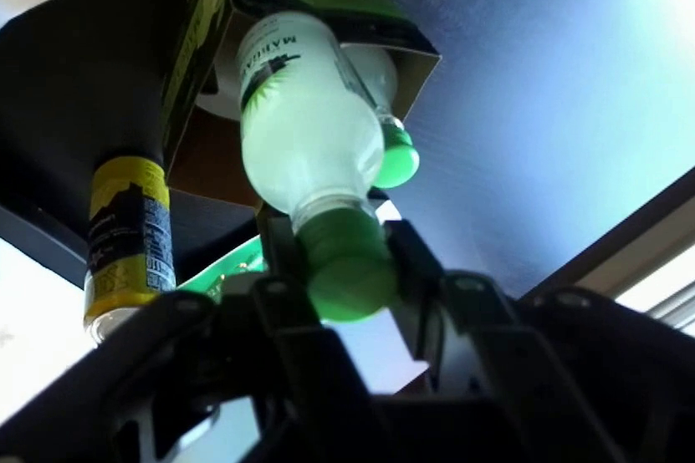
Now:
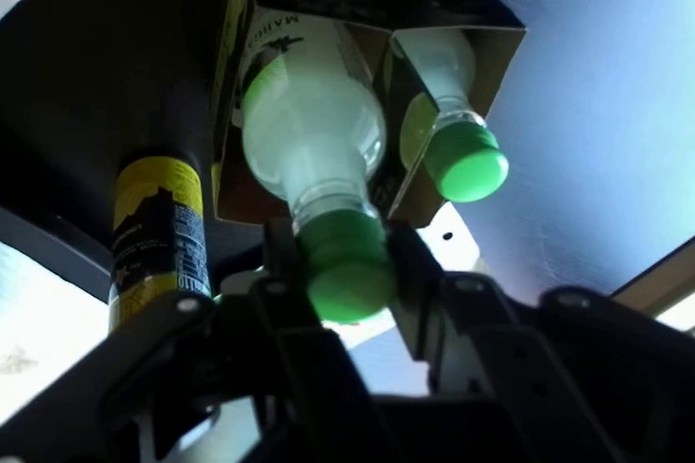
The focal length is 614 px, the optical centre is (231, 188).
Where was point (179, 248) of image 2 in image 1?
[147, 235]
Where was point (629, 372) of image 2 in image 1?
on the gripper
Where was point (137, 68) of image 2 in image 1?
[112, 78]
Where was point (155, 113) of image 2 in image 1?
[128, 118]
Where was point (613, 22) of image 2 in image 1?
[523, 48]
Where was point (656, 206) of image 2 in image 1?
[570, 208]
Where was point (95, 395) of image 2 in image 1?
on the gripper
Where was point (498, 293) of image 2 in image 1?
on the gripper
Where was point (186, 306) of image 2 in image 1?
on the gripper
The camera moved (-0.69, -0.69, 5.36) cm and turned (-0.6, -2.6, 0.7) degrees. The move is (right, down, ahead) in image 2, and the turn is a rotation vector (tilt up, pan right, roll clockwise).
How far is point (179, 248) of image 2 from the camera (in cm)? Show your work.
In image 1: (147, 235)
Lens distortion: small
Corrected for the turn = (147, 235) rotated by (0.6, 2.6, -0.7) degrees = (176, 229)
Shift in y = 229 − 248 = -19 px
Pixels from centre = 229 − 188 = 41 px
Depth = (focal length × move down − pixels from centre × move ahead) ÷ shift = (614 × (-0.69) − 41 × 5.36) ÷ (-19) = (-423.66 − 219.76) ÷ (-19) = -643.42 ÷ (-19) = 33.9 cm
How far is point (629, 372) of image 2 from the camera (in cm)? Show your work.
In image 1: it moves with the camera, so can't triangulate
Depth by eye ≈ 10.7 cm
